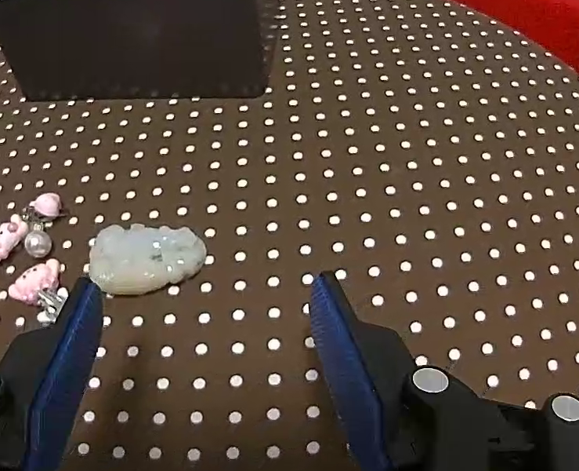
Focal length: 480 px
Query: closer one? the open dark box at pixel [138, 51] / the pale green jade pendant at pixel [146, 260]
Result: It looks like the pale green jade pendant is nearer.
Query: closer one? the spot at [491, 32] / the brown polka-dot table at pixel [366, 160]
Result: It looks like the brown polka-dot table at pixel [366, 160] is nearer.
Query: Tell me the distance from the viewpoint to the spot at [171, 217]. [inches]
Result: Roughly 7.4 inches from the viewpoint.
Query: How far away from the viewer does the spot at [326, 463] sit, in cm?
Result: The camera is 13.4 centimetres from the spot at [326, 463].
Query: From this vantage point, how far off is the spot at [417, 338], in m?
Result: Close to 0.156 metres.
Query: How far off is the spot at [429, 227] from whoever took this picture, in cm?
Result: Maybe 18.1 centimetres.
